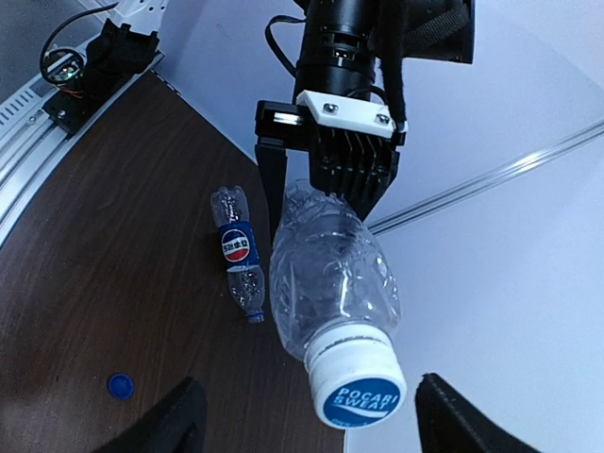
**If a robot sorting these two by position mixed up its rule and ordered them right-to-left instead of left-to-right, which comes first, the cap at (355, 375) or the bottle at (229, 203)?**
the cap

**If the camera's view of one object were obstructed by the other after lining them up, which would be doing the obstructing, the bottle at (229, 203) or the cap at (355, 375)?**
the cap

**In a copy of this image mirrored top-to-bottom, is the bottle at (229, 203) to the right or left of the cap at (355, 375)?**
left

